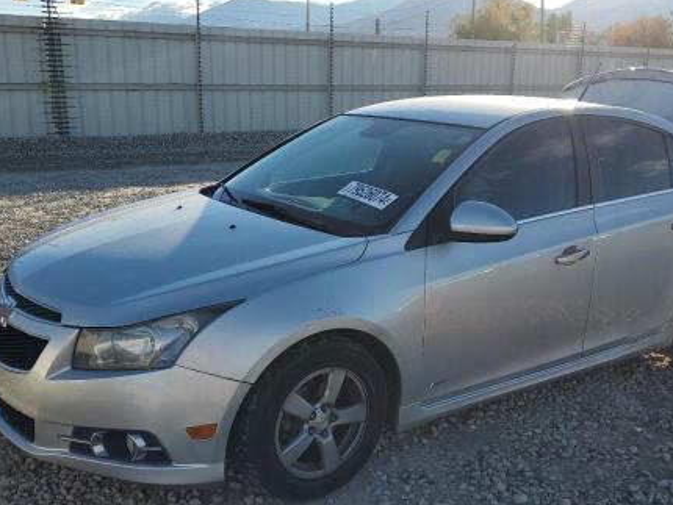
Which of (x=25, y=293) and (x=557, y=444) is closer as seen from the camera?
(x=25, y=293)

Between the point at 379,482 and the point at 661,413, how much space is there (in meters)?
1.83

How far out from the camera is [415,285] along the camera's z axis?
11.5 ft

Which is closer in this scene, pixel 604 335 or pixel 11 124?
pixel 604 335

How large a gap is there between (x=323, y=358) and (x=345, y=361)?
12cm

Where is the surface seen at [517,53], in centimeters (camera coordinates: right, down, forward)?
(538, -589, 2408)

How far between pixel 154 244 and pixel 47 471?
1.12 meters

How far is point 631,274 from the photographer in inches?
173

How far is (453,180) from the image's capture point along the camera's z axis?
376 cm

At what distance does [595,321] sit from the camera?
4.28 meters

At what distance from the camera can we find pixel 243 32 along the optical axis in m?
19.0

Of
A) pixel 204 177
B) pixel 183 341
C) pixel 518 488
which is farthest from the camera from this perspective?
pixel 204 177

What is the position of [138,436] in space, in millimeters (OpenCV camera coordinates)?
(-759, 709, 3080)

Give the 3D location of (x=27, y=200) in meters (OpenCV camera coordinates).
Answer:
(-4.02, -0.67, 10.67)

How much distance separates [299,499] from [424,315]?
37.8 inches

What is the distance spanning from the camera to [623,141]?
14.9 ft

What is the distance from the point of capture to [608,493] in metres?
3.59

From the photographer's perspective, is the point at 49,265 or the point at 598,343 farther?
the point at 598,343

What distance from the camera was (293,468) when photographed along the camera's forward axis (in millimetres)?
3360

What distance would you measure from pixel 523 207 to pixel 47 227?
6.37 meters

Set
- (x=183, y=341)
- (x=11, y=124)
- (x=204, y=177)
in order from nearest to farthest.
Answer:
(x=183, y=341) < (x=204, y=177) < (x=11, y=124)

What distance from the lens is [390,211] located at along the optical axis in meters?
3.66

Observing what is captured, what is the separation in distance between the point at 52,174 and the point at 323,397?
11230 mm
